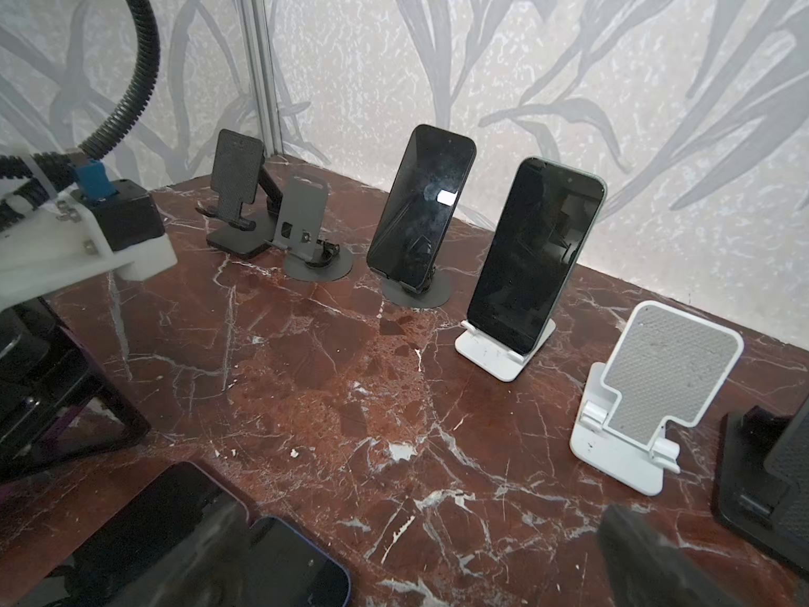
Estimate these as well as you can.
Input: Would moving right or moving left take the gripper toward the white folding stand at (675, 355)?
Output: right
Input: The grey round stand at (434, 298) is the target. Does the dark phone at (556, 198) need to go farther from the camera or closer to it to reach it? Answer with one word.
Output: farther
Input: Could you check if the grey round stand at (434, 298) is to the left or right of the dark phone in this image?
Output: left
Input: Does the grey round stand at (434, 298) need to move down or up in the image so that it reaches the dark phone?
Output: up
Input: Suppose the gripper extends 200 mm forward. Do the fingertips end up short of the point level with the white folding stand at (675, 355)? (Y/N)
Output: N
